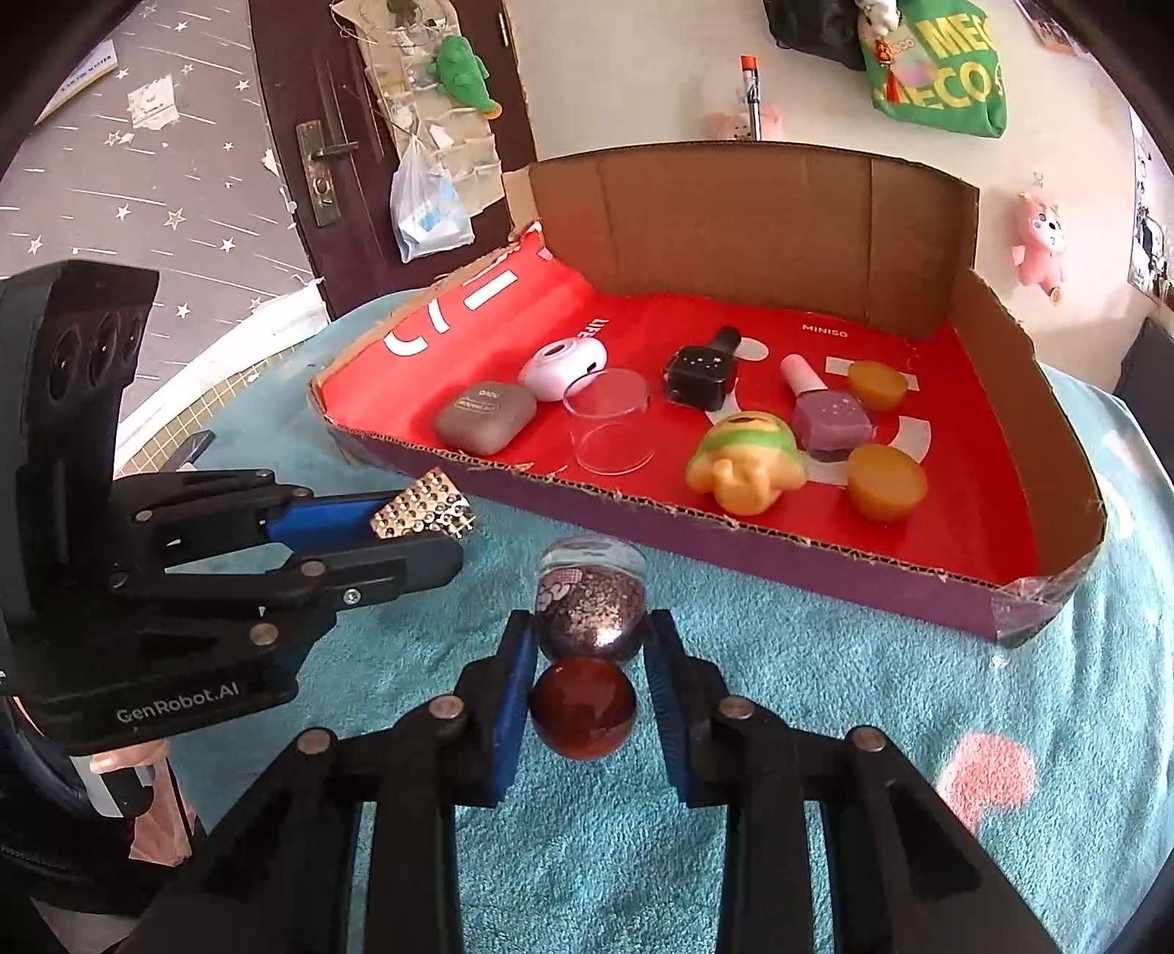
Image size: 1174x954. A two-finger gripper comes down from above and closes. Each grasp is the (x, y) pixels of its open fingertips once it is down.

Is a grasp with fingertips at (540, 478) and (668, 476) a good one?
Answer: No

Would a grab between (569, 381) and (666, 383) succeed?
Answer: No

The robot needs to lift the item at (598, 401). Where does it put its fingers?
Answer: [[552, 444], [671, 424]]

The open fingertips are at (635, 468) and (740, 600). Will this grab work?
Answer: No

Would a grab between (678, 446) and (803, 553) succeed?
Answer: Yes

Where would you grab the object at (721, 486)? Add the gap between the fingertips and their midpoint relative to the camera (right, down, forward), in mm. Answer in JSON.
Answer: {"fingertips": [[662, 478], [826, 499]], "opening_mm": 70, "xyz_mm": [64, -8, 176]}

